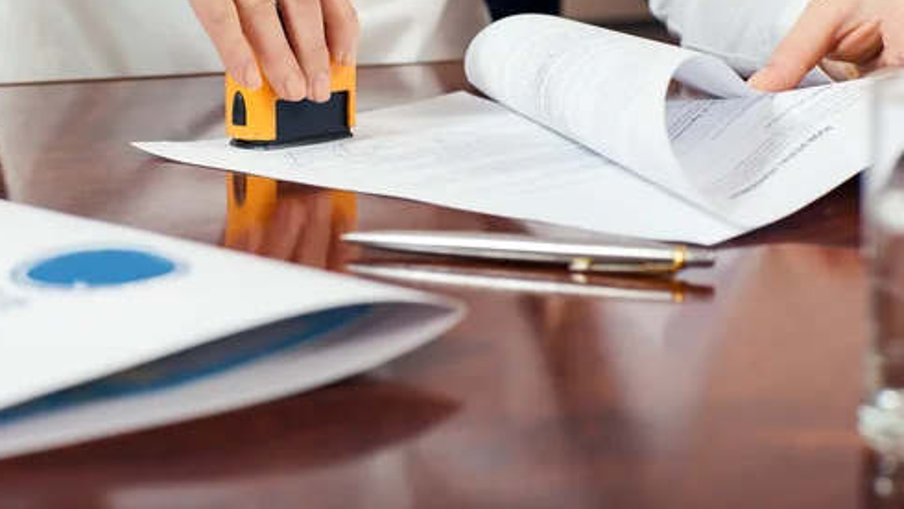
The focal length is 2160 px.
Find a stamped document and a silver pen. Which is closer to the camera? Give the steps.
Stamped document: at (591, 137), depth ≈ 85.3 cm
Silver pen: at (539, 249), depth ≈ 72.3 cm
Comparison: 72.3 < 85.3
Closer to the camera: silver pen
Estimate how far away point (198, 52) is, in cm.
122.5
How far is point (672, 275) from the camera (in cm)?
72.2
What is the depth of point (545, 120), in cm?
91.2
